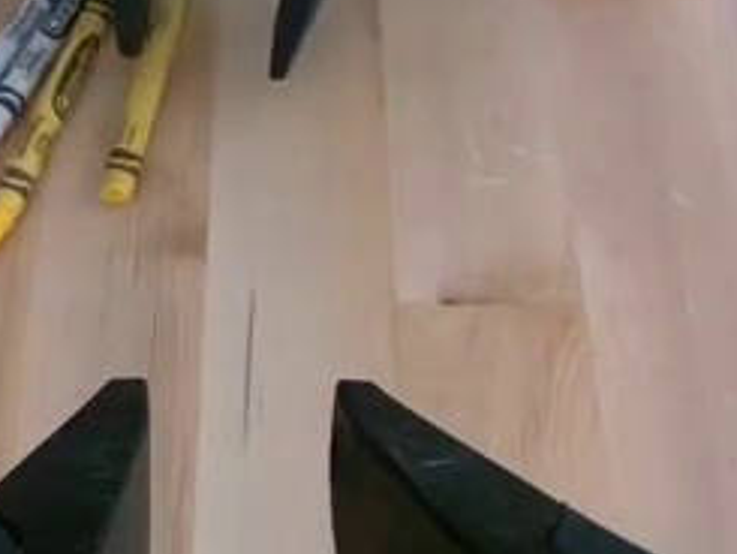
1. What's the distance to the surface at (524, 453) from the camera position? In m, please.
0.23
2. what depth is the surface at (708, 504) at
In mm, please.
223
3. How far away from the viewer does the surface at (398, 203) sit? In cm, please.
25
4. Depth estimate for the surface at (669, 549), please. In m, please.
0.22
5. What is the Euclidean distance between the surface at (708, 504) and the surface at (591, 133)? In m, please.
0.09
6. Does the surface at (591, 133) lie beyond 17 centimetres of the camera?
Yes
